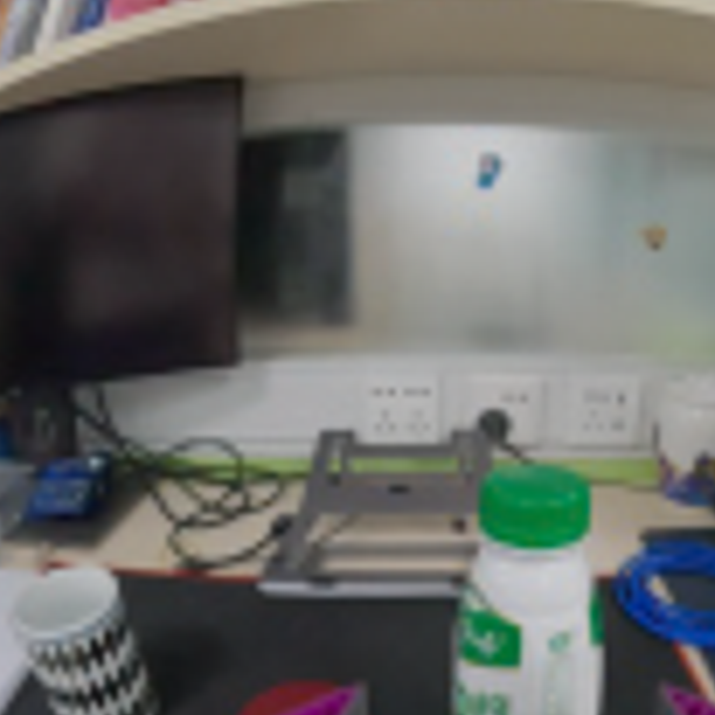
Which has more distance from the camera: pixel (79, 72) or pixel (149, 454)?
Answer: pixel (149, 454)
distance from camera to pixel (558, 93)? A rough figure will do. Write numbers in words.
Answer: twenty-four inches
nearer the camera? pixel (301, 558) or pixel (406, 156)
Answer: pixel (301, 558)
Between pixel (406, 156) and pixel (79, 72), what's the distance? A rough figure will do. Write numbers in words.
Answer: fifteen inches
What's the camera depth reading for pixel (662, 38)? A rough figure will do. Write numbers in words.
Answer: seventeen inches
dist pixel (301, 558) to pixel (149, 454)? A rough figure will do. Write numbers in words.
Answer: thirteen inches
